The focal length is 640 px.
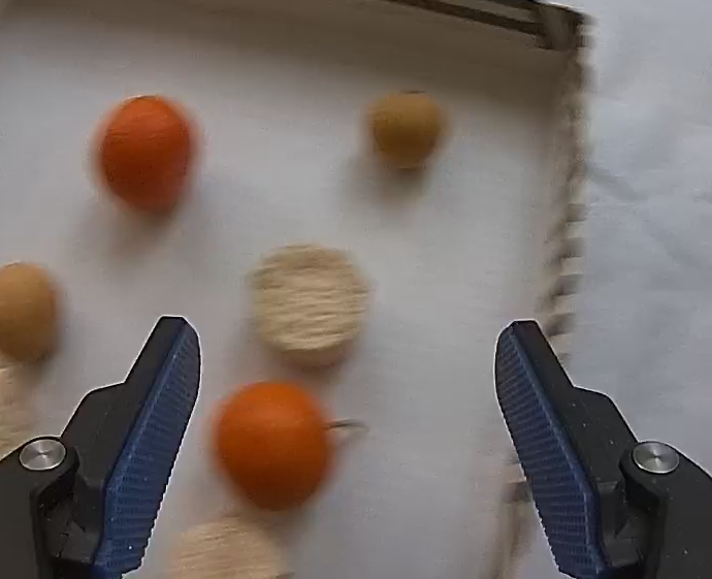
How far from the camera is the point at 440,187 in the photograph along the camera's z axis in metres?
0.196

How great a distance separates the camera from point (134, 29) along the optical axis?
0.694 feet

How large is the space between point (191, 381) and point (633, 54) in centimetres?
20.3

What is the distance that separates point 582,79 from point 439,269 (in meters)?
0.071

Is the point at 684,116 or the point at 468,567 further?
the point at 684,116

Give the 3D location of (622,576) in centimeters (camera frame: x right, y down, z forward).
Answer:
(3.3, 3.7, 6.9)

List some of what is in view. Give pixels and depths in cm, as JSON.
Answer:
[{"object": "pale ribbed disc", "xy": [306, 303], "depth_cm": 16.4}, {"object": "striped-edged tray", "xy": [573, 168], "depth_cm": 16.7}, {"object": "tan round fruit", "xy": [405, 128], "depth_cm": 18.0}, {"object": "orange", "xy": [146, 152], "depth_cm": 16.5}]

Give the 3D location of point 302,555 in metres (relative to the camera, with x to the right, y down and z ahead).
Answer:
(-0.014, 0.072, 0.160)

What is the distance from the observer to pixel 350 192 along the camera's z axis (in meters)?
0.195

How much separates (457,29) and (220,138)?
8.7cm

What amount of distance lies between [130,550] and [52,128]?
0.167 m

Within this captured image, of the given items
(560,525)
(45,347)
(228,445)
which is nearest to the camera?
(560,525)

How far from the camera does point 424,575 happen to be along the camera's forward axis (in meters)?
0.159

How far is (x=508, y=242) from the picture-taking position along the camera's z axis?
191mm

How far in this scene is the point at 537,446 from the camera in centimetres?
9.9

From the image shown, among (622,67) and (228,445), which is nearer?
(228,445)

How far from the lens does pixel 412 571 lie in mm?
160

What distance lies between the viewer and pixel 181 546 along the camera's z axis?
144 millimetres
